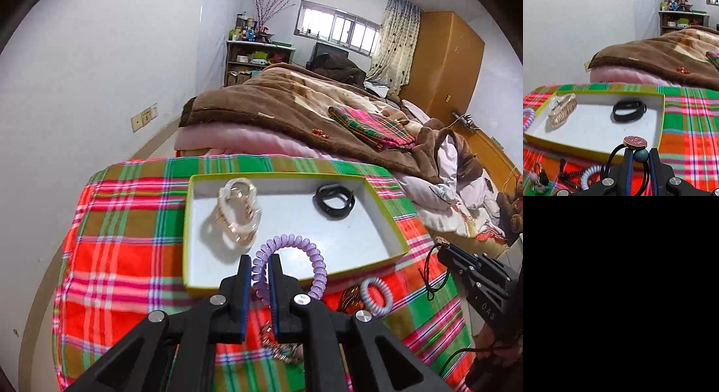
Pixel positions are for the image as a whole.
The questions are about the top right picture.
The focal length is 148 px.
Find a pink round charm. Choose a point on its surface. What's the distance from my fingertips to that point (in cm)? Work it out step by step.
Where the fingertips would meet: pixel (640, 156), depth ≈ 12.9 cm
Pink round charm: pixel (635, 141), depth ≈ 12.3 cm
Ahead = object depth - fingertip depth = 12.3 - 12.9 = -0.6 cm
Right of the fingertips ≈ -0.5 cm
Down from the fingertips ≈ -1.5 cm
Straight-line distance = √(ahead² + right² + down²) = √((-0.6)² + (-0.5)² + (-1.5)²) = 1.7 cm
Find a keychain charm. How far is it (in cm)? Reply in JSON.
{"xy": [540, 180], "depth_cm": 17.4}
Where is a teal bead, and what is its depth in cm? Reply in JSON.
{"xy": [641, 155], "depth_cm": 11.3}
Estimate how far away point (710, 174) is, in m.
0.18
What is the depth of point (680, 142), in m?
0.23
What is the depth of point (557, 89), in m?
0.41
